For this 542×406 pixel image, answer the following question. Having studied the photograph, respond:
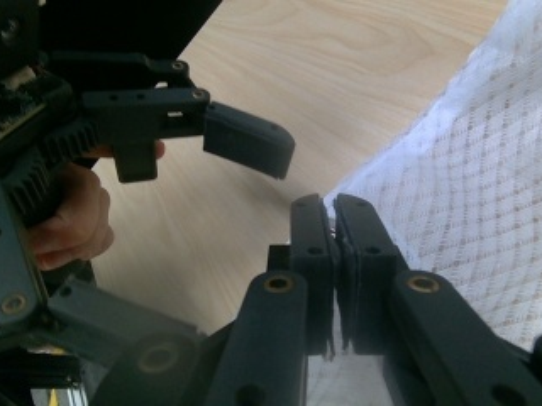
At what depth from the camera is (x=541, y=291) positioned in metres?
0.12

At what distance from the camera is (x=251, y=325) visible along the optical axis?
0.194 ft

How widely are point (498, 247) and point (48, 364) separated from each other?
1.54 m

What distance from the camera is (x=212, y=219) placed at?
9.61 inches

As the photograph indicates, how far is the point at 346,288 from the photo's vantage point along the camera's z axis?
79 millimetres

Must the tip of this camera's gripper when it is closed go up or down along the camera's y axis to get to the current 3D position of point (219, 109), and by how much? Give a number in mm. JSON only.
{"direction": "up", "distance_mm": 47}

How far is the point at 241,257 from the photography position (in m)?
0.21

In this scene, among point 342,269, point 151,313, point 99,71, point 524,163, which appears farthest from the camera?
point 99,71

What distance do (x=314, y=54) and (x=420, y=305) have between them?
21.8 centimetres

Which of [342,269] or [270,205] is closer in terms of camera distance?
[342,269]

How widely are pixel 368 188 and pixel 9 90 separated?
14.4 centimetres

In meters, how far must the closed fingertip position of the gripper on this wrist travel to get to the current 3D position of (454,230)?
0.07

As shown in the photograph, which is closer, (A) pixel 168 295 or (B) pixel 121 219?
(A) pixel 168 295

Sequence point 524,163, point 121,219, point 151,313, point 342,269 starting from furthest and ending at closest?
point 121,219
point 524,163
point 151,313
point 342,269

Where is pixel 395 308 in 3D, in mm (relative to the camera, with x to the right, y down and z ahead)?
(23, 19, 66)

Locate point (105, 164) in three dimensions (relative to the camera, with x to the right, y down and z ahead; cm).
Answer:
(-16.3, -3.8, 37.5)

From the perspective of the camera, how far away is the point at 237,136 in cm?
16.1

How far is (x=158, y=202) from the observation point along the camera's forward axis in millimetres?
292

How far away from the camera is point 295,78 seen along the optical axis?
248 mm

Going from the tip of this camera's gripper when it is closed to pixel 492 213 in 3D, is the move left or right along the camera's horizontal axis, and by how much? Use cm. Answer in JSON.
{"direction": "right", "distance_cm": 7.0}

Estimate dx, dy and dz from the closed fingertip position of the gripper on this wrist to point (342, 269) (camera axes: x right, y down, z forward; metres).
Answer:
(0.000, 0.009, -0.030)

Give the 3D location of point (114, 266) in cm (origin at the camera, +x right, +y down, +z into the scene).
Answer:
(-12.0, 4.9, 29.1)

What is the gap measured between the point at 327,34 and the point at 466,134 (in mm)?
134

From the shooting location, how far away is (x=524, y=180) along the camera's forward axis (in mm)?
133

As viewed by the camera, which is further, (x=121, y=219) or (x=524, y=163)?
(x=121, y=219)

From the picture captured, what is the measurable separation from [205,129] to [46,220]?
7.8 cm

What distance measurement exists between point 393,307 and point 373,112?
0.15m
